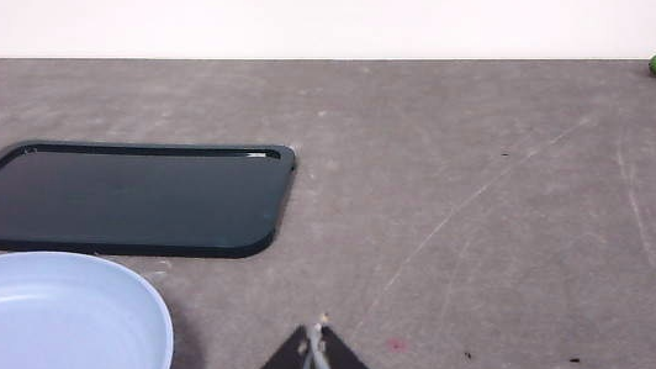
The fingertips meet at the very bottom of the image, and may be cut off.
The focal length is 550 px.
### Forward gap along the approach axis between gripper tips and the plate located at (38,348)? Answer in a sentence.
Projected onto the approach axis, the distance from the fingertips to the plate located at (38,348) comes to 15.9 cm.

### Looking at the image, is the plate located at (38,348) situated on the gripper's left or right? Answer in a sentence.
Relative to the gripper, the plate located at (38,348) is on the left.

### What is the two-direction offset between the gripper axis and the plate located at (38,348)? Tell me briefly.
Go 15.1 cm left and 9.8 cm down.

